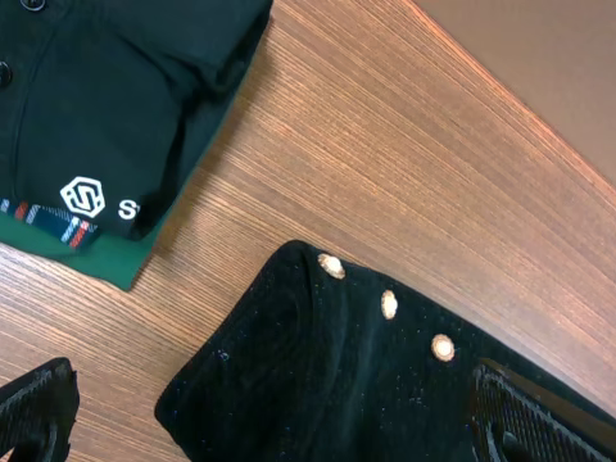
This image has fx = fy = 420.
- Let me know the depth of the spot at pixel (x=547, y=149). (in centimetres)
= 46.5
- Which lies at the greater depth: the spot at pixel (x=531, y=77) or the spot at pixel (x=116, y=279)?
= spot at pixel (x=531, y=77)
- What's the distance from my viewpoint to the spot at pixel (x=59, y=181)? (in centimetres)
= 20.5
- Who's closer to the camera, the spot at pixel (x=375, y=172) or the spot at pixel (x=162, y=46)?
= spot at pixel (x=162, y=46)
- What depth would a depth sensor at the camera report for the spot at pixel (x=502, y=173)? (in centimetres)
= 44.0
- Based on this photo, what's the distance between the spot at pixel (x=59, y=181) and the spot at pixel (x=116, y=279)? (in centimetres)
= 10.1
